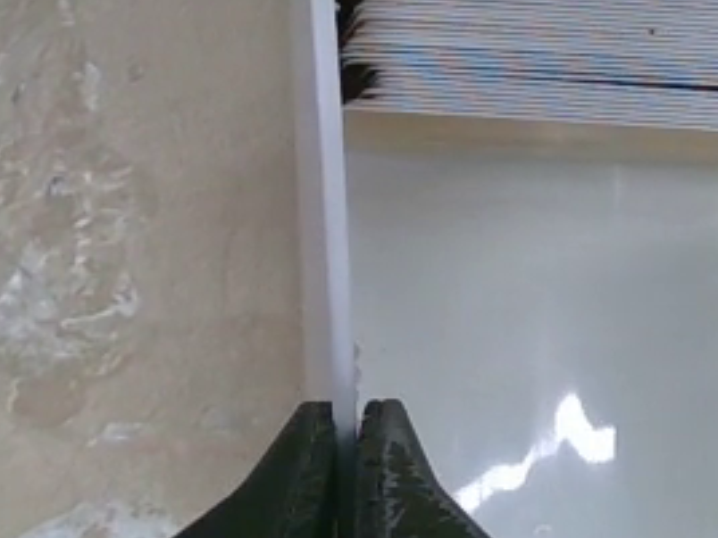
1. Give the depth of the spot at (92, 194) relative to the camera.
20.7 centimeters
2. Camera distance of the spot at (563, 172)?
20.7 centimeters
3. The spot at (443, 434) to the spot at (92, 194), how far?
8.5 centimeters
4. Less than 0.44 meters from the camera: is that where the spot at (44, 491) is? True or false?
true
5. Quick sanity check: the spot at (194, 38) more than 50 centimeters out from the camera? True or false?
false
